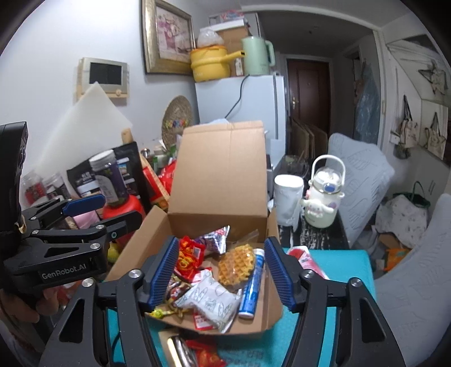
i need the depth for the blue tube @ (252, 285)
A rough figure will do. 28 centimetres
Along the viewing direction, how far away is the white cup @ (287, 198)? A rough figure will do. 41 centimetres
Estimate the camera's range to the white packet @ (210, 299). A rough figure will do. 25 centimetres
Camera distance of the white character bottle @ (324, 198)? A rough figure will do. 38 centimetres
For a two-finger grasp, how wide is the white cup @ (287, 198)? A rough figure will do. 7 centimetres
